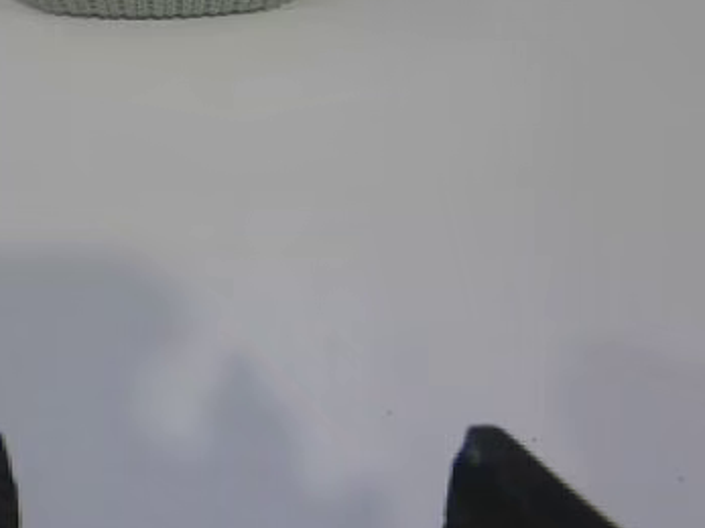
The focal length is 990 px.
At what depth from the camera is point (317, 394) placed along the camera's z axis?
30.0cm

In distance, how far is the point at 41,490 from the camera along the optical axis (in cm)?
27.6

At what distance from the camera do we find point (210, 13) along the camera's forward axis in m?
0.35

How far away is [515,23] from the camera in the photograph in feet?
1.22

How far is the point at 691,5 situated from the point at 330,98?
0.14m

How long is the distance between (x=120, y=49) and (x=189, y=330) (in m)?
0.11

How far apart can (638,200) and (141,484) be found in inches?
7.37

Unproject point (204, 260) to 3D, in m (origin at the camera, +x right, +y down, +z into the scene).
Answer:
(-0.047, -0.001, 0.314)

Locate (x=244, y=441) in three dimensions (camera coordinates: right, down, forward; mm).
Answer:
(-31, 52, 291)

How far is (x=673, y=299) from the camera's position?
1.084 feet

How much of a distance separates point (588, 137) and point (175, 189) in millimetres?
142

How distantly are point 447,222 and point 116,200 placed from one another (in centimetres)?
10.9

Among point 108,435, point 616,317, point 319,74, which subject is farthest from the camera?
point 319,74

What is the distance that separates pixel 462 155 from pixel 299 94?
0.195ft

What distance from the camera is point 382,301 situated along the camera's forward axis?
1.039ft

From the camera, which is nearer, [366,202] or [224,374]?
[224,374]

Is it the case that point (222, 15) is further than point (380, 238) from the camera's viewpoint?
Yes

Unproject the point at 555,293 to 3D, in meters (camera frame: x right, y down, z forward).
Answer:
(0.064, 0.009, 0.326)

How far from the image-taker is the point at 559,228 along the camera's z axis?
0.34m

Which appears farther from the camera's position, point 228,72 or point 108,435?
point 228,72

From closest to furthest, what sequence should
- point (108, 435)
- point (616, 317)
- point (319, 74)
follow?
point (108, 435)
point (616, 317)
point (319, 74)

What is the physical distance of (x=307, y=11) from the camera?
363 mm

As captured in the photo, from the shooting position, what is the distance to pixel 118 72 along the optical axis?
1.118ft
